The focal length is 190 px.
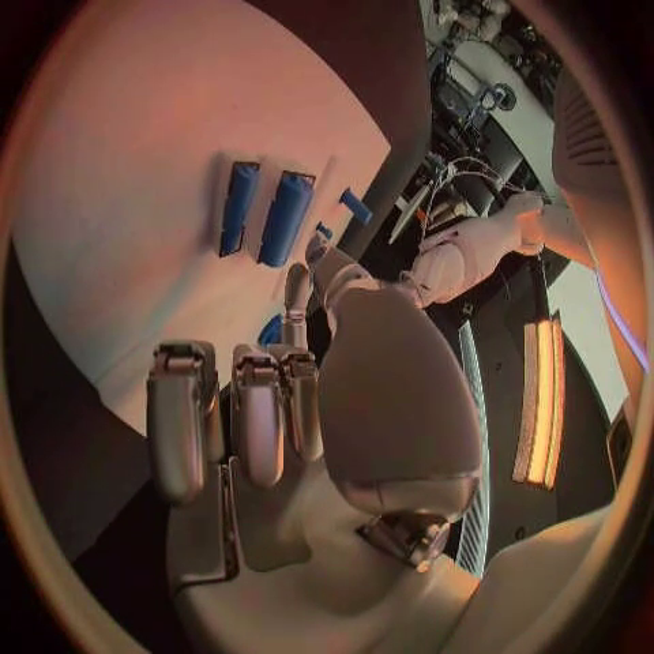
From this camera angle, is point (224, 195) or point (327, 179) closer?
point (224, 195)

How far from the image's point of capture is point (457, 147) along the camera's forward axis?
1.204 ft

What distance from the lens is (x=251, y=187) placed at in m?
0.089

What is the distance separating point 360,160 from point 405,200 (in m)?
1.511

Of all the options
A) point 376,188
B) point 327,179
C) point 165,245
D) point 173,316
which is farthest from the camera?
point 376,188

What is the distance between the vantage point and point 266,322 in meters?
0.305

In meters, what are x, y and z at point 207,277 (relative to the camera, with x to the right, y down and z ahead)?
(-0.090, -0.031, 0.127)

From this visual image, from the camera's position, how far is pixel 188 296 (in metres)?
0.120

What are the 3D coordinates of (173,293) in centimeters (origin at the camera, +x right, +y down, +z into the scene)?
(-10.5, -1.8, 10.5)

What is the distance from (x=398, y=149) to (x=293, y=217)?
0.974 ft

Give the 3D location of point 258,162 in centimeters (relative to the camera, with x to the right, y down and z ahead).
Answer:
(-3.7, -7.5, 8.7)

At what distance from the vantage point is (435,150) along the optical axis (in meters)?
0.458

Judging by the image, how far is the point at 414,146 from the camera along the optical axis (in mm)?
322

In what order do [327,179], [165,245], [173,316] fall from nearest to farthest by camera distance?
[165,245] < [173,316] < [327,179]

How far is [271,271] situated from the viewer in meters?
0.212

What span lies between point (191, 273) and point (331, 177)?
6.19 inches

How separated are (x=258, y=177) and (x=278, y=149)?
0.097 ft

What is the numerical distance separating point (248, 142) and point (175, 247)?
0.219 feet

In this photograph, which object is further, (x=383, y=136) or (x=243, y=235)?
(x=383, y=136)

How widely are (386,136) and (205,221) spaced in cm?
25.4

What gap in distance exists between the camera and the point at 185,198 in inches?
2.93

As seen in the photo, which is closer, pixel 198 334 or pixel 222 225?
pixel 222 225

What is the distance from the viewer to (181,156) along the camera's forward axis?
5.8 cm
